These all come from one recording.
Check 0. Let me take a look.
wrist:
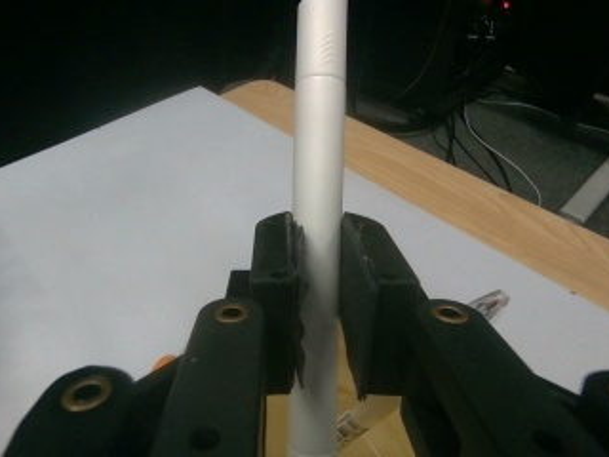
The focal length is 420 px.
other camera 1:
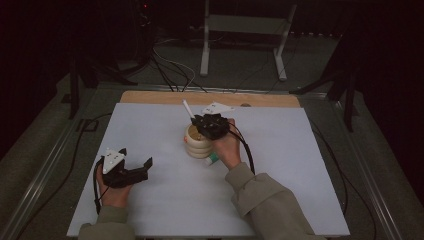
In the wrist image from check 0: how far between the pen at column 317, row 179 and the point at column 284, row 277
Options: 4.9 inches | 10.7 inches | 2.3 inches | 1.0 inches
1.0 inches
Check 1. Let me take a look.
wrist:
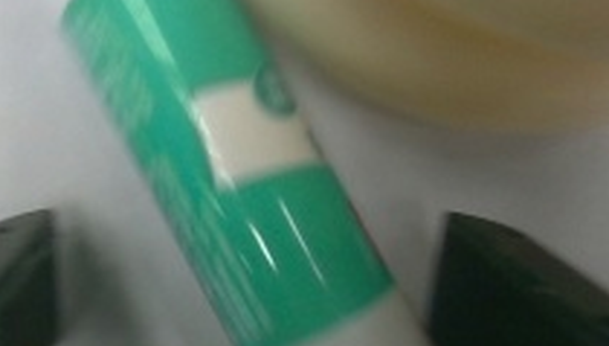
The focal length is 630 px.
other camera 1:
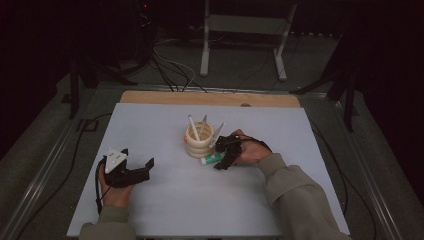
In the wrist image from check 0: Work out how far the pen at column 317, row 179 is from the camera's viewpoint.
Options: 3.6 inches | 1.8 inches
3.6 inches
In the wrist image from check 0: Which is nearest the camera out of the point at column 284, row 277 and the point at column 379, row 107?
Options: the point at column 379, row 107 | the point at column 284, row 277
the point at column 284, row 277
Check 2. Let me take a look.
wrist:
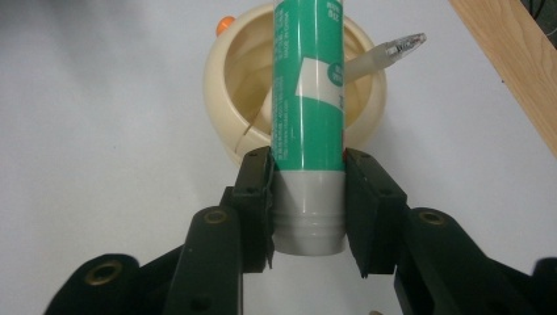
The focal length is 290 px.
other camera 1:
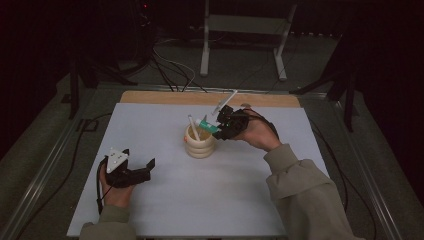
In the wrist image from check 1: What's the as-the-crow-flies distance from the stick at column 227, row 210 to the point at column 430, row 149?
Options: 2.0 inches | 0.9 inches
2.0 inches
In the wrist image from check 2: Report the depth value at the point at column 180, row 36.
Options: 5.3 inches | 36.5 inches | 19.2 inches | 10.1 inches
10.1 inches
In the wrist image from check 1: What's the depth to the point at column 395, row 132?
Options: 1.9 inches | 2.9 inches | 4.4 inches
4.4 inches
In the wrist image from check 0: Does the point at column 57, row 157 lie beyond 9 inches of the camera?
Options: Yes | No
Yes
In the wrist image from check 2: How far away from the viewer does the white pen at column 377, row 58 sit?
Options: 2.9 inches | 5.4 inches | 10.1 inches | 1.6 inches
5.4 inches
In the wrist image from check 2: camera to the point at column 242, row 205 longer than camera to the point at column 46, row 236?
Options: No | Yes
No
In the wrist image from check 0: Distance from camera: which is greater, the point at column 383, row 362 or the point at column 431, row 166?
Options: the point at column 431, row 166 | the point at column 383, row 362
the point at column 431, row 166
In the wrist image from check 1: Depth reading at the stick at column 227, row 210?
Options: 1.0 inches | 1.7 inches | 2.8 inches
2.8 inches
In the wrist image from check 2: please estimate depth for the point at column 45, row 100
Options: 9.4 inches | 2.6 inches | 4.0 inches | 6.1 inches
9.4 inches
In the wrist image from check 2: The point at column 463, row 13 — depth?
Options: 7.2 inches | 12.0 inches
12.0 inches
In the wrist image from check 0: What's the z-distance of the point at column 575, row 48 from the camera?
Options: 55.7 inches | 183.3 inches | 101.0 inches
55.7 inches
